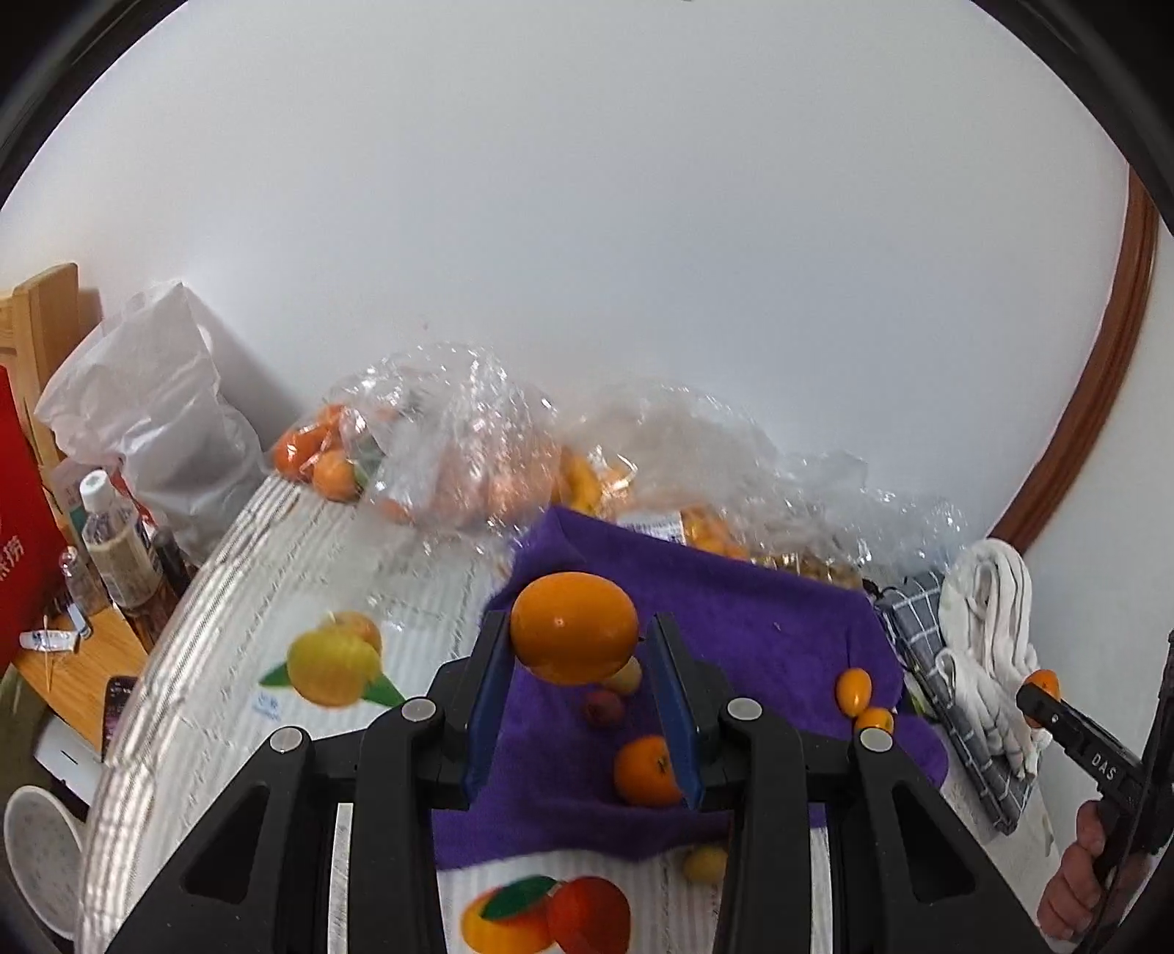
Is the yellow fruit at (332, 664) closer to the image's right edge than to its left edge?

no

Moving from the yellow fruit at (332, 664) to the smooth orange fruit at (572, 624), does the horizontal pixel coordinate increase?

yes

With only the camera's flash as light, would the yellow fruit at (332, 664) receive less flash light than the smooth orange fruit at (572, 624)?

yes

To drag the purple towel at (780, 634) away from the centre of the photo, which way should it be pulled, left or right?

right

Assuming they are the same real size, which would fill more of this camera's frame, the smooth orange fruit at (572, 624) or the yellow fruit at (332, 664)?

the smooth orange fruit

